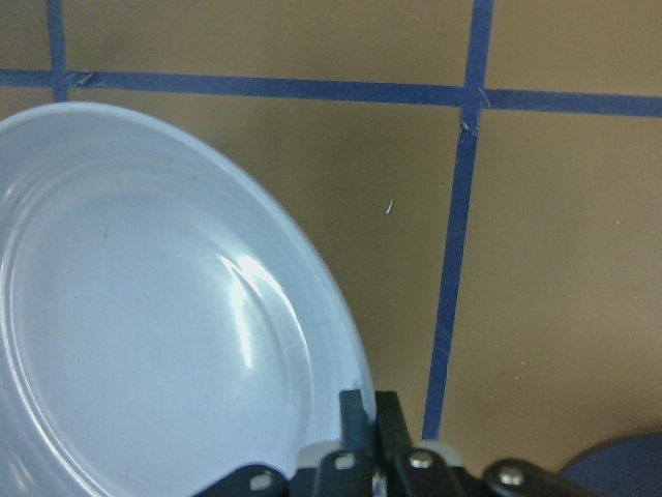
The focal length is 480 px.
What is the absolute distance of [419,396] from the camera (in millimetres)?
287

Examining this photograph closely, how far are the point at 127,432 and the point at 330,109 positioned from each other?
0.183 metres

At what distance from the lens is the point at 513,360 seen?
0.893 feet

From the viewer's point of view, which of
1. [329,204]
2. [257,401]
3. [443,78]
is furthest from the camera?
[329,204]

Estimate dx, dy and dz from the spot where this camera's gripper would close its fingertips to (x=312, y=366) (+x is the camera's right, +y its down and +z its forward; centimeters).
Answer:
(-1.9, -1.4, 1.7)

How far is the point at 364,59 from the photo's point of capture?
0.827 ft

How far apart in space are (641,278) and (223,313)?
0.215 m

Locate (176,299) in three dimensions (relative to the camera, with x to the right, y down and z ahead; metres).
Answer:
(-0.058, 0.019, 0.179)

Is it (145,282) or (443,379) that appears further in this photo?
(443,379)

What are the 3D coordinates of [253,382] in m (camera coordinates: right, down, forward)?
(-0.030, 0.051, 0.184)

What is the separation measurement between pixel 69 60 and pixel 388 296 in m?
0.231

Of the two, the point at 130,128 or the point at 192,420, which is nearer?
the point at 130,128

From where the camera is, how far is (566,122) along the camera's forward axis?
0.242 metres

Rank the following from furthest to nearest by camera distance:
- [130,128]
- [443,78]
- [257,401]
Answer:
1. [443,78]
2. [257,401]
3. [130,128]

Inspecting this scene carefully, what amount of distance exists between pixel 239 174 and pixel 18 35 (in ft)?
0.658

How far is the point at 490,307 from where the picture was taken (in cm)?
26.8

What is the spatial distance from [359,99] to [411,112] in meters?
0.028

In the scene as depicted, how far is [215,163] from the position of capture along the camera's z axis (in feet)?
0.558

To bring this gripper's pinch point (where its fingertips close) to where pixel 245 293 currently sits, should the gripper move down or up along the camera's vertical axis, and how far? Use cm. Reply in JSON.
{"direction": "up", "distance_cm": 4.1}

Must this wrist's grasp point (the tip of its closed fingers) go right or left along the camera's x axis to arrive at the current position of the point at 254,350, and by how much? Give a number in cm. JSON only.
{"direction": "left", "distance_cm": 4.1}

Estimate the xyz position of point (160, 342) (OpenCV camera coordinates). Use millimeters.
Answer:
(-66, 36, 184)

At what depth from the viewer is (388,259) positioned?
272mm

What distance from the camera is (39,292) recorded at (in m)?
0.185

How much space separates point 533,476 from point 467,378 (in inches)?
7.09

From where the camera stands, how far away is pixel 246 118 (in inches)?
10.61

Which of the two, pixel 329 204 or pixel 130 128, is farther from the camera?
pixel 329 204

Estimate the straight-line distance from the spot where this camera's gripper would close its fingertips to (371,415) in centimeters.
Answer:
1.7
